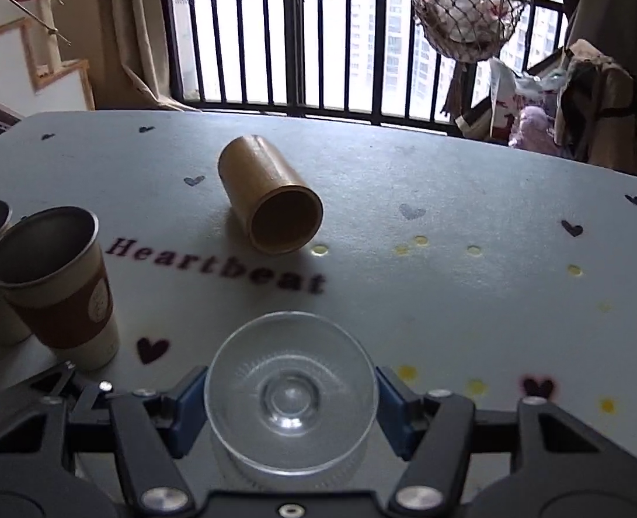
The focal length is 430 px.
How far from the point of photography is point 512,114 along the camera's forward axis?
1.529 meters

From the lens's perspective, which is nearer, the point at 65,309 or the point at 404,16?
the point at 65,309

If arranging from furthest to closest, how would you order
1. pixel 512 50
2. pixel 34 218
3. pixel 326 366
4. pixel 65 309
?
1. pixel 512 50
2. pixel 34 218
3. pixel 65 309
4. pixel 326 366

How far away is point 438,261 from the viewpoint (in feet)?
1.217

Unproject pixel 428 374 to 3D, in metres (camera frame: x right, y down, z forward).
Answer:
(0.075, 0.078, 0.281)

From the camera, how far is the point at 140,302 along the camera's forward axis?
1.080ft

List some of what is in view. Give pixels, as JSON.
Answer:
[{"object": "tan cylindrical cup", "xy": [270, 203]}]

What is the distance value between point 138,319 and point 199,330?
0.052 metres

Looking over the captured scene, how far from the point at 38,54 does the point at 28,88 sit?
15.0cm

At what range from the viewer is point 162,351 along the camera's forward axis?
29.2 centimetres

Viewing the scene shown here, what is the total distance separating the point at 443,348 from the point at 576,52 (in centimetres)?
108.1

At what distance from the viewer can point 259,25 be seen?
6.053 ft

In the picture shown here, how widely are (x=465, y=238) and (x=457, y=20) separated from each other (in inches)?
37.20

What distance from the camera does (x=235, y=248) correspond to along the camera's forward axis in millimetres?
383

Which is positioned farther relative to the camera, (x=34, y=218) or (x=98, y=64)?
(x=98, y=64)

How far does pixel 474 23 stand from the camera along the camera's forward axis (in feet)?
3.374

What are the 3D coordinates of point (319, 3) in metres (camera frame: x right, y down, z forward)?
(0.015, -1.147, 1.715)

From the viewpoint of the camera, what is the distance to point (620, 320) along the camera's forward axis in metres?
0.312
